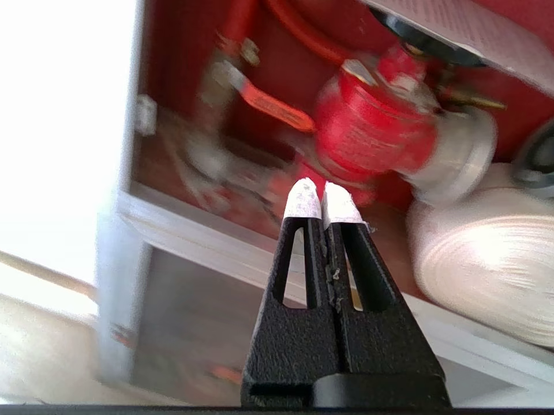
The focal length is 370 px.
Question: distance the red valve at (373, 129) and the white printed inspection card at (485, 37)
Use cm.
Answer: 10.8 centimetres

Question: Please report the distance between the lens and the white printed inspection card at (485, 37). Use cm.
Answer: 28.4 centimetres

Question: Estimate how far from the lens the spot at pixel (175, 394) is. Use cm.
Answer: 92.4 centimetres

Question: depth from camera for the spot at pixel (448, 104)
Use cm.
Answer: 37.9 centimetres

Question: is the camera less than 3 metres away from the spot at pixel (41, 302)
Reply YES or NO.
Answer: YES

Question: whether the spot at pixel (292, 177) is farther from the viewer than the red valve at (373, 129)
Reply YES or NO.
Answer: YES

